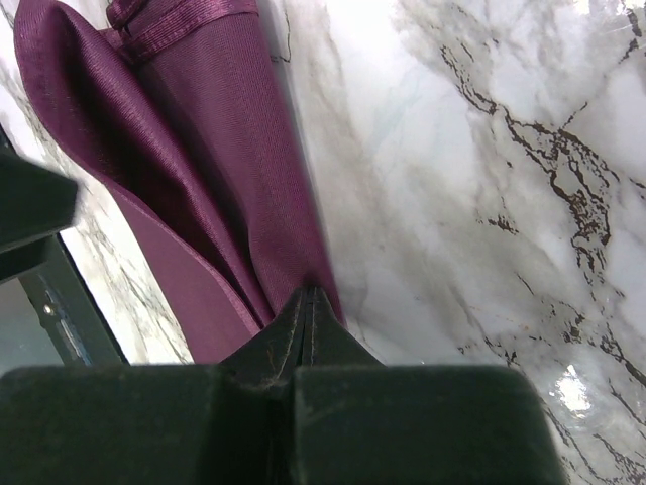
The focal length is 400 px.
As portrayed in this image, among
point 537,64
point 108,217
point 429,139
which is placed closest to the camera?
point 537,64

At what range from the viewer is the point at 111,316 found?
286mm

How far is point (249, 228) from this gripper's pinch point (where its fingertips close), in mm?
34

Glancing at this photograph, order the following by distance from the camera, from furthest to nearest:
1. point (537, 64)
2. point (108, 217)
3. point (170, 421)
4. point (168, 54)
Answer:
1. point (108, 217)
2. point (168, 54)
3. point (537, 64)
4. point (170, 421)

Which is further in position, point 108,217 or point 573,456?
point 108,217

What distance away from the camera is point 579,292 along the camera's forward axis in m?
0.101

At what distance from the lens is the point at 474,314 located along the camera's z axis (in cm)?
12.0

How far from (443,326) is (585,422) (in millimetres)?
46

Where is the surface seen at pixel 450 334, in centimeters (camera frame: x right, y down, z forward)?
(4.0, 2.9, 12.7)

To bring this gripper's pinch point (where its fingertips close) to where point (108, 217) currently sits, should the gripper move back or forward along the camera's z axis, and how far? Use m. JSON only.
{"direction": "forward", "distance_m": 0.088}

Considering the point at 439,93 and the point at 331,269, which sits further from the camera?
the point at 331,269

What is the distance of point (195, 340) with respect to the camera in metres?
0.216

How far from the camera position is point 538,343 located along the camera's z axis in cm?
11.1

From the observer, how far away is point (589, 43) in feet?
0.274

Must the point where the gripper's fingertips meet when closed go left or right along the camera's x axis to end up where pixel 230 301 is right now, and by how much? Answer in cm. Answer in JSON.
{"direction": "left", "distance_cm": 3.4}

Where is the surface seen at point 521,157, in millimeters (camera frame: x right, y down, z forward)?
(49, -22, 98)

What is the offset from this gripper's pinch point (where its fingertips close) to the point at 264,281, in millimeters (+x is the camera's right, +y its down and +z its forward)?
(-17, -6, 3)

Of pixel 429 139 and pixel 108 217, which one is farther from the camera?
pixel 108 217

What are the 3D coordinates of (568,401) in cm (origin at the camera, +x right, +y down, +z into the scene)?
(6.9, 4.5, 11.2)

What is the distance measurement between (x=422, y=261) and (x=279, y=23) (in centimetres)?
8.8

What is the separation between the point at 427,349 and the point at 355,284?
3.3cm

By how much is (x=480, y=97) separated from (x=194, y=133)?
0.340 feet

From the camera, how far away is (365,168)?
125 millimetres

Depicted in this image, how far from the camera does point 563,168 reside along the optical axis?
0.094m

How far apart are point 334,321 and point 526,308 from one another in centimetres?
5.4

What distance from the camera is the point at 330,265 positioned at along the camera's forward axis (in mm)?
147
